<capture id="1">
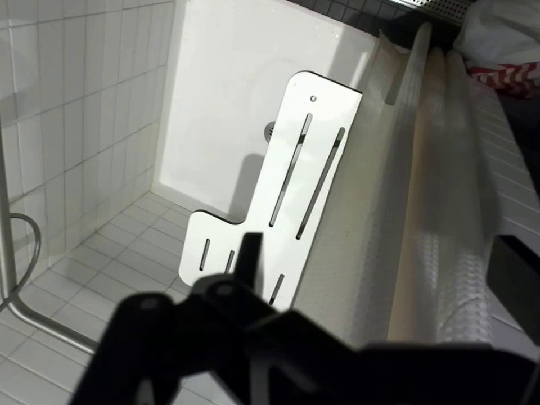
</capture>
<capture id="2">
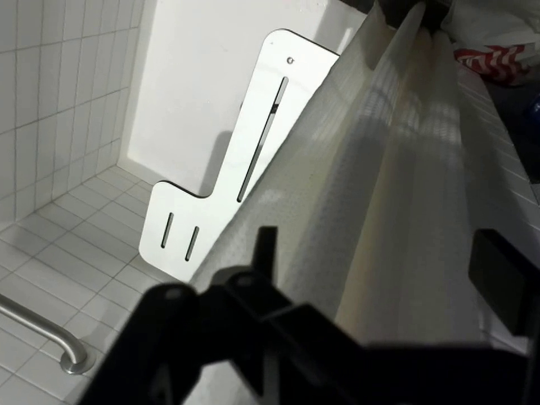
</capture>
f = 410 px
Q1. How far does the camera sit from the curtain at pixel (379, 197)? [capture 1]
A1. 423 mm

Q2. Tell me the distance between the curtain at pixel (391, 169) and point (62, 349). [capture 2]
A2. 1097 mm

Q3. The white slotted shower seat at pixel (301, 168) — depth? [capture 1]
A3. 1121 mm

